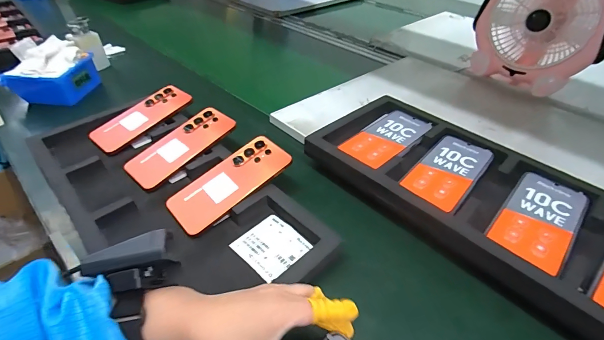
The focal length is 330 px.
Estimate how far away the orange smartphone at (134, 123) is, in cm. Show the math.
Edges: (96, 145), (184, 91)
Actual size across the line of sight: about 18.2 cm
Size in the image = sqrt((184 - 96)^2 + (145 - 91)^2) = 103 px
Distance = focal length * actual size / size in the image = 330 * 18.2 / 103 = 58.3 cm
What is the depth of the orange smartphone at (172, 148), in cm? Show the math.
Edges: (133, 180), (225, 114)
Actual size across the line of sight: about 17.9 cm
Size in the image = sqrt((225 - 133)^2 + (180 - 114)^2) = 113 px
Distance = focal length * actual size / size in the image = 330 * 17.9 / 113 = 52.3 cm
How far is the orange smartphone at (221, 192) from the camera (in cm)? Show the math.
Edges: (176, 221), (280, 147)
Actual size across the line of sight: about 17.8 cm
Size in the image = sqrt((280 - 176)^2 + (221 - 147)^2) = 128 px
Distance = focal length * actual size / size in the image = 330 * 17.8 / 128 = 45.9 cm
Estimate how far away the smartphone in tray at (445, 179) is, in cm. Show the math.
Edges: (467, 142), (423, 199)
Actual size across the line of sight: about 10.3 cm
Size in the image = sqrt((467 - 423)^2 + (199 - 142)^2) = 72 px
Distance = focal length * actual size / size in the image = 330 * 10.3 / 72 = 47.2 cm
